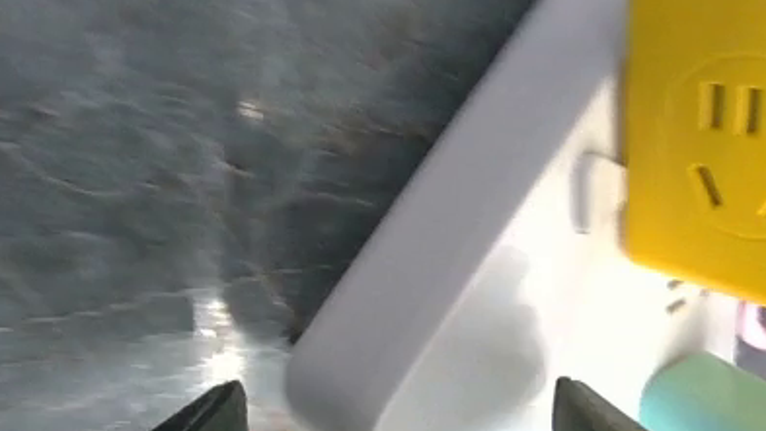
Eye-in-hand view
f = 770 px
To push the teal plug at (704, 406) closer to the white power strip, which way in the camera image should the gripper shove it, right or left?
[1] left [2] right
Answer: 1
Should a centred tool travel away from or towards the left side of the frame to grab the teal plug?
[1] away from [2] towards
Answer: 1
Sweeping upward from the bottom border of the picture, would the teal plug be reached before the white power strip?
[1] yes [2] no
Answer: 1
